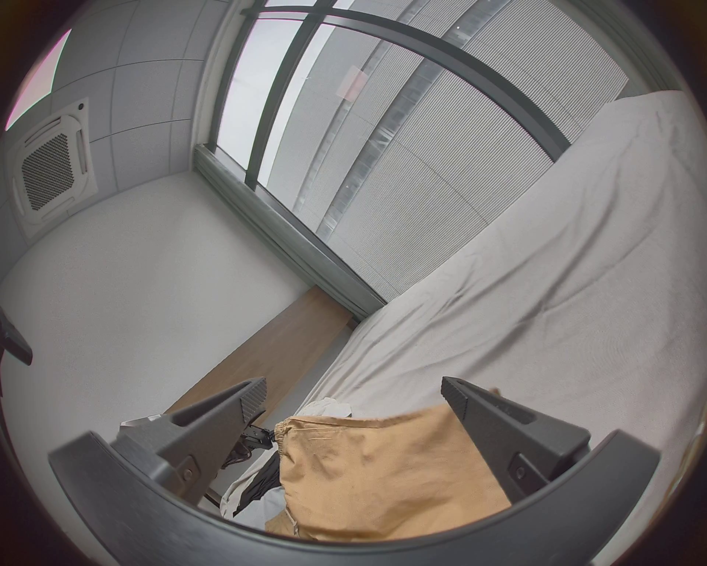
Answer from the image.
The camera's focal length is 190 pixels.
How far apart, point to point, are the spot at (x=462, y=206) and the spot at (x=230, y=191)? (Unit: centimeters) 177.4 cm
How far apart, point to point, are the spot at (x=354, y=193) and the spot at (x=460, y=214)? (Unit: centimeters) 64.4 cm
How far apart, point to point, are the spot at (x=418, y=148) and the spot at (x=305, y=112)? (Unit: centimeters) 82.3 cm
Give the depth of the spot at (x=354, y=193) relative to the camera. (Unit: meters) 1.138 m
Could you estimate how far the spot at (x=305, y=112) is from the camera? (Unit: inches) 39.5 in
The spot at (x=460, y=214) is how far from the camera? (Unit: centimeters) 87.7 cm
